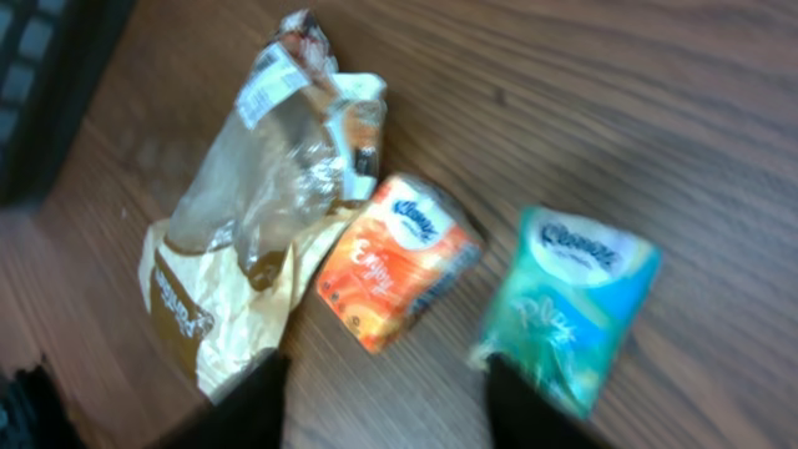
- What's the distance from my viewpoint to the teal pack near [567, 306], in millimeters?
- 152 millimeters.
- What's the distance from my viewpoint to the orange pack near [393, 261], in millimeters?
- 186 millimeters.
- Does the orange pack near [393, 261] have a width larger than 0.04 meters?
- Yes.
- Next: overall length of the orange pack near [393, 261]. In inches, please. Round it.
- 3 inches.
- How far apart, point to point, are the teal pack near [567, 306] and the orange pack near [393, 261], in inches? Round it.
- 3 inches.
